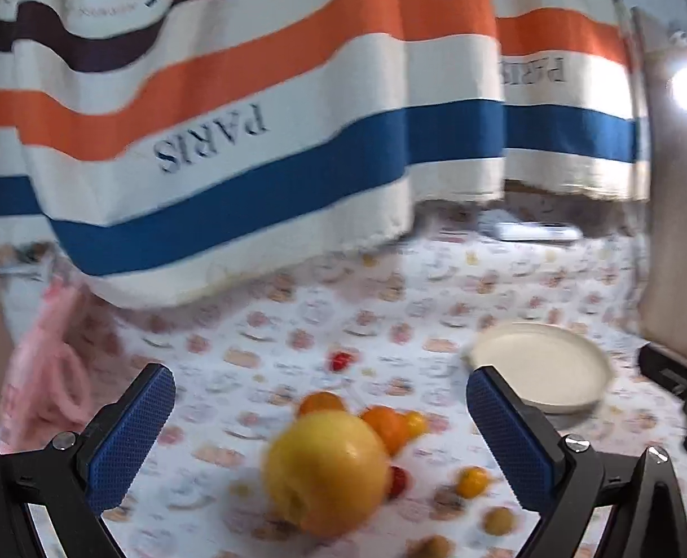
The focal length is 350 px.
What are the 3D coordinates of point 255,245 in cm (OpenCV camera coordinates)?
(-8.9, -3.4, 34.0)

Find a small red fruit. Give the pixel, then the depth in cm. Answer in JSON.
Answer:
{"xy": [397, 481], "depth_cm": 23.3}

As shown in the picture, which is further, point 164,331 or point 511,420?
point 164,331

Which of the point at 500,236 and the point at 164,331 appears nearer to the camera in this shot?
the point at 164,331

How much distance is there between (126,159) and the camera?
29.3 centimetres

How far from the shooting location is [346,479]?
0.178 meters

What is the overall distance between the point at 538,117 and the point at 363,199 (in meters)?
0.307

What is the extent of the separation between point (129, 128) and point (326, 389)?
360 millimetres

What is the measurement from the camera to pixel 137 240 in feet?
1.040

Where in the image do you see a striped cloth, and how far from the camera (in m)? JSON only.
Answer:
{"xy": [264, 87], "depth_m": 0.308}

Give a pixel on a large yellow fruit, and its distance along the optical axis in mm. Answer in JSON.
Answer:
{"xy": [327, 474], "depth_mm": 178}

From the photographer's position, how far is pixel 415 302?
428 millimetres

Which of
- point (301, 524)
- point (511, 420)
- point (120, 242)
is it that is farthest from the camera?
point (120, 242)

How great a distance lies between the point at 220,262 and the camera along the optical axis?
33.8 centimetres

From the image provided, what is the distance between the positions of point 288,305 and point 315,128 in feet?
0.678

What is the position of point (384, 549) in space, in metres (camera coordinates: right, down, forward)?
(0.033, 0.190, 0.188)

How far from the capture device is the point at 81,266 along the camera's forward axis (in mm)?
290

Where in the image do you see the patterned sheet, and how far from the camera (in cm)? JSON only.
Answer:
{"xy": [264, 330], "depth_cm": 42.0}

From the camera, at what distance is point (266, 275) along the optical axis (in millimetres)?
394

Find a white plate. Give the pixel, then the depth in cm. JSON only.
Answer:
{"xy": [543, 370], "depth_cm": 37.6}

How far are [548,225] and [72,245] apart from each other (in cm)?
59.8

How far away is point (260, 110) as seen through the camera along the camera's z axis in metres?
0.314
